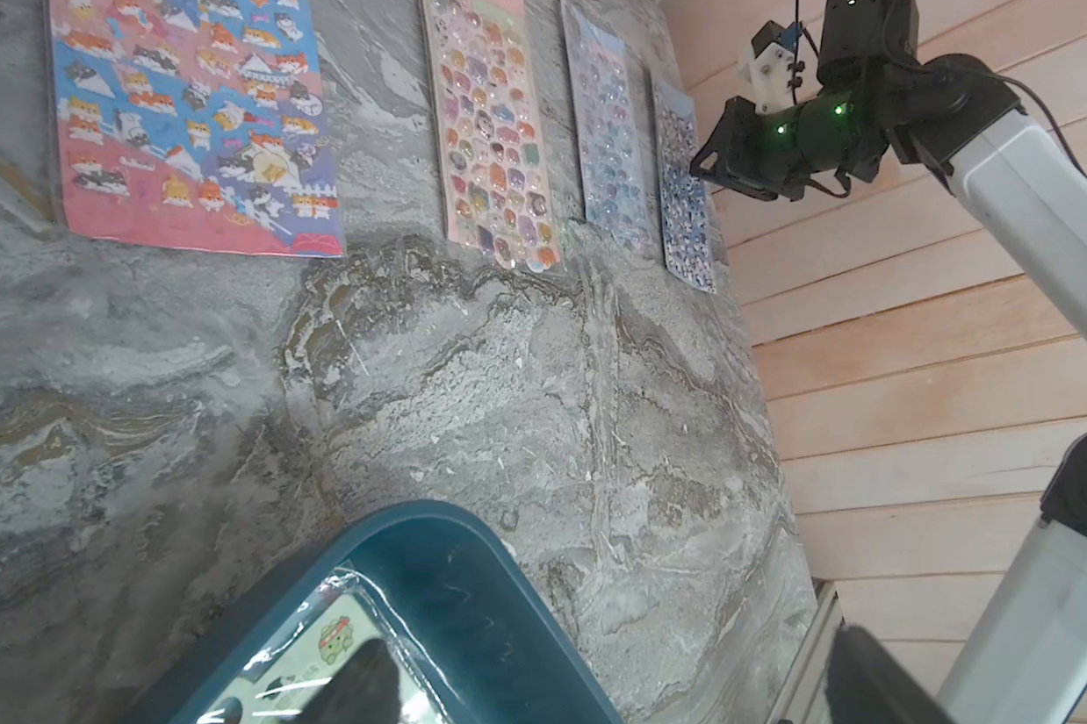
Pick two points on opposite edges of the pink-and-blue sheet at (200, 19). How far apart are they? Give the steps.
True size: about 9.9 cm
Opposite edges: (49, 31), (309, 11)
Size in pixels = sqrt((309 - 49)^2 + (31 - 11)^2) = 261 px
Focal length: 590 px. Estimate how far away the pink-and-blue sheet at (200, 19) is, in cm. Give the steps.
Depth = focal length * true size / size in pixels = 590 * 9.9 / 261 = 22.4 cm
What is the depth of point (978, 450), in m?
0.61
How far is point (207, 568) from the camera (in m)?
0.20
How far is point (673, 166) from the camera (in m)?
0.59
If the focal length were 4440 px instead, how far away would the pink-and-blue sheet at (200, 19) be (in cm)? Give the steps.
Depth = focal length * true size / size in pixels = 4440 * 9.9 / 261 = 168.4 cm
